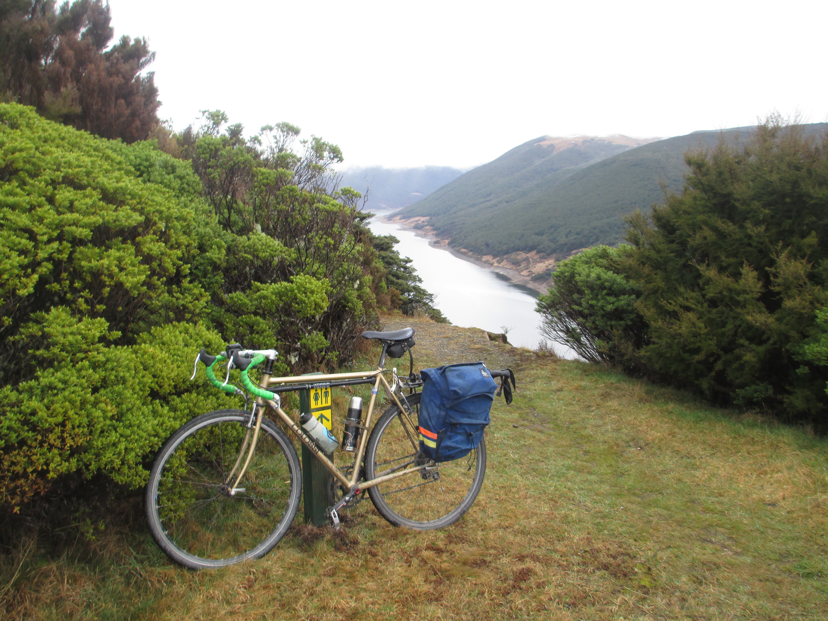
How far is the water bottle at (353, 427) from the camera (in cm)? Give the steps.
Edges: (355, 396), (348, 451)
Actual span ≈ 32.8 cm
Span in pixels = sqrt((355 - 348)^2 + (451 - 396)^2) = 55 px
Focal length ≈ 480 px
Distance = focal length * actual span / span in pixels = 480 * 32.8 / 55 = 286.3 cm
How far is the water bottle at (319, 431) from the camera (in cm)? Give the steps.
Edges: (300, 415), (334, 450)
Actual span ≈ 26.6 cm
Span in pixels = sqrt((334 - 300)^2 + (450 - 415)^2) = 49 px
Distance = focal length * actual span / span in pixels = 480 * 26.6 / 49 = 260.6 cm
